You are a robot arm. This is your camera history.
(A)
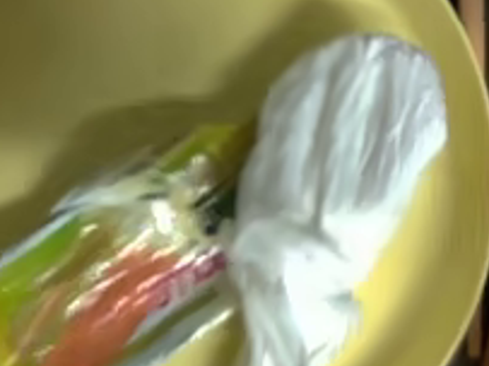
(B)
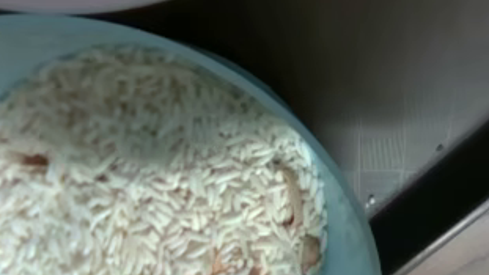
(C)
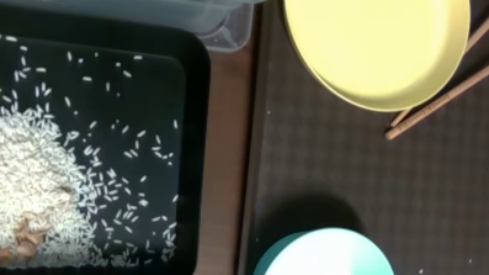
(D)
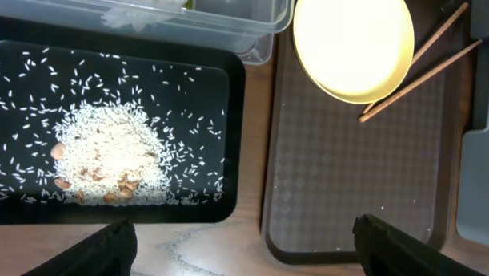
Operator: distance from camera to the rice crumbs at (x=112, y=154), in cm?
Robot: 28.7 cm
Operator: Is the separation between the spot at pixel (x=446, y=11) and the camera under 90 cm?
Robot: yes
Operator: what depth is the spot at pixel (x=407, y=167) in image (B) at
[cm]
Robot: 14.0 cm
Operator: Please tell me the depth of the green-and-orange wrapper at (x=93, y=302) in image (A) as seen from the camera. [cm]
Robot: 21.0 cm
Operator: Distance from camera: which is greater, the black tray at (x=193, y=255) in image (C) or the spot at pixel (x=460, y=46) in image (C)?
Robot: the spot at pixel (x=460, y=46) in image (C)
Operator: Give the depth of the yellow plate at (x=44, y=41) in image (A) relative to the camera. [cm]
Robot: 23.0 cm
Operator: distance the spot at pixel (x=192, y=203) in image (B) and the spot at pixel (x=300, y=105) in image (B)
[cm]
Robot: 3.8 cm
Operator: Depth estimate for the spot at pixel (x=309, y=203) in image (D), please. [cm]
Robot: 34.8 cm
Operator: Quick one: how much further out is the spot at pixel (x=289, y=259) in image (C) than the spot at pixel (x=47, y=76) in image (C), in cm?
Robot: 4.8 cm
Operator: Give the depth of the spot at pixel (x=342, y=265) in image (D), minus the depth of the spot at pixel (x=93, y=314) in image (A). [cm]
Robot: 14.8 cm
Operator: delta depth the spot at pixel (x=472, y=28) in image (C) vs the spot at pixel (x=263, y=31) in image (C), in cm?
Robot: 7.5 cm
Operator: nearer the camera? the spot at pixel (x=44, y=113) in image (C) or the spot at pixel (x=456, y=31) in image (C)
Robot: the spot at pixel (x=44, y=113) in image (C)
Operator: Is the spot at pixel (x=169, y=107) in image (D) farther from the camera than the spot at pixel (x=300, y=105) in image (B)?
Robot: yes
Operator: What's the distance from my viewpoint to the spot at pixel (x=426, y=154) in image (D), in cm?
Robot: 39.8 cm
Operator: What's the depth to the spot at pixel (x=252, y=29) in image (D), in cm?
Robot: 23.1 cm
